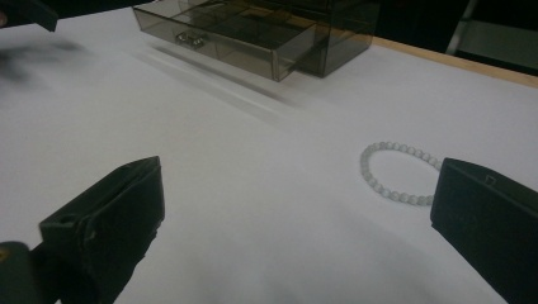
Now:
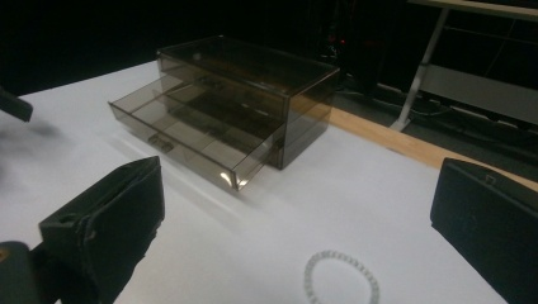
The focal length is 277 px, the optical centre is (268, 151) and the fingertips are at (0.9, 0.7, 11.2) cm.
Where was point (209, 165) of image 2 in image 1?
[245, 58]
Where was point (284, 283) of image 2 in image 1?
[337, 170]
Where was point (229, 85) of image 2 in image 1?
out of view
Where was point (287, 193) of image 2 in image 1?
[331, 96]
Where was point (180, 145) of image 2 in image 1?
[212, 39]
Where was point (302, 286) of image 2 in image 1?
[359, 173]
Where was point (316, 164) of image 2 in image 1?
[362, 74]
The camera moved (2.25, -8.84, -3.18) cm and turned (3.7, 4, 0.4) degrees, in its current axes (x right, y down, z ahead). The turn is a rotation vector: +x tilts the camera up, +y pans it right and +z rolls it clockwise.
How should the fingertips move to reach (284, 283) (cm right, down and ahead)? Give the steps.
In image 1: (337, 170)
Lens distortion: small
Without the rotation = (337, 170) rotated by (-3.7, -4, -0.4) degrees = (317, 187)
Parallax in y = 187 - 283 = -96 px
Pixels from centre = 187 - 151 = 36 px
Depth = (focal length × move down - pixels from centre × move ahead) / parallax = (277 × (-8.84) - 36 × (-3.18)) / (-96) = (-2448.68 - (-114.48)) / (-96) = -2334.2 / (-96) = 24.3 cm
Right of the camera = (x - centre x) × depth / focal length = (284 - 268) × 24.3 / 277 = 1.4 cm
Down from the camera = (y - centre y) × depth / focal length = (283 - 151) × 24.3 / 277 = 11.6 cm
Offset = (right, down, depth) - fingertips = (1.4, 11.6, 24.3) - (0.9, 0.7, 11.2) = (0.5, 10.9, 13.1) cm
If I closed now, would that point be between the fingertips? no
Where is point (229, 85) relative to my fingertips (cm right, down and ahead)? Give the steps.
In image 1: out of view, so can't triangulate
Depth ≈ 34.3 cm
Right of the camera = (x - centre x) × depth / focal length = (229 - 268) × 34.3 / 277 = -4.8 cm
Down from the camera = (y - centre y) × depth / focal length = (85 - 151) × 34.3 / 277 = -8.2 cm
Offset = (right, down, depth) - fingertips = (-4.8, -8.2, 34.3) - (0.9, 0.7, 11.2) = (-5.7, -8.9, 23.1) cm
If I closed now, would that point be between the fingertips? no
